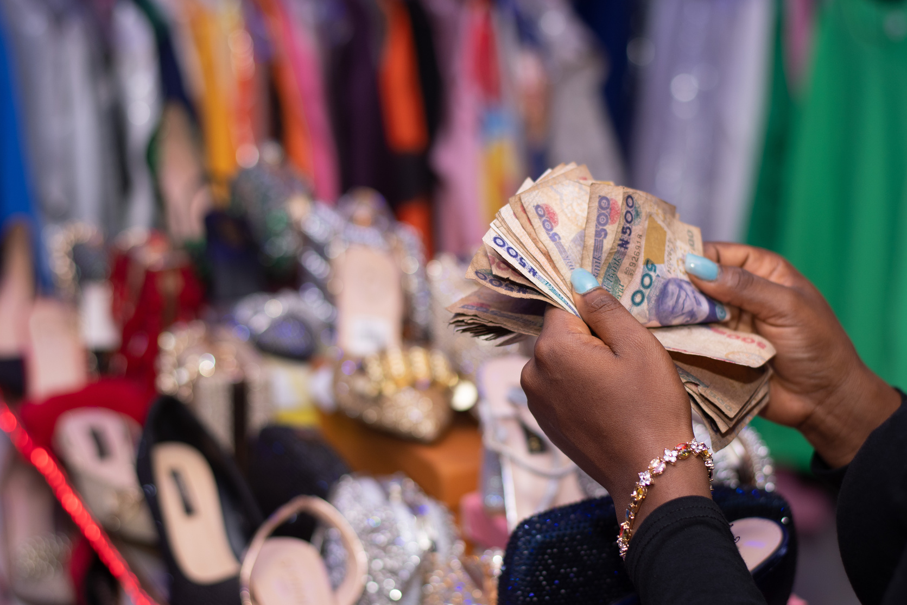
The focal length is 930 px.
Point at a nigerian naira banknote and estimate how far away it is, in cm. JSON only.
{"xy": [645, 258], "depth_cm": 54.2}
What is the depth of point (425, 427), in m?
0.838
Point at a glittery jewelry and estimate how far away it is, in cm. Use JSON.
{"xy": [650, 479], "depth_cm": 46.0}
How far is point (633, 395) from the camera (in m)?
0.467
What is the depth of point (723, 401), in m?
0.520
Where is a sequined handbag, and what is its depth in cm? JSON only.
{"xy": [403, 392], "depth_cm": 85.8}
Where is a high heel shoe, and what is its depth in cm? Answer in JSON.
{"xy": [98, 450], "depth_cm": 88.2}
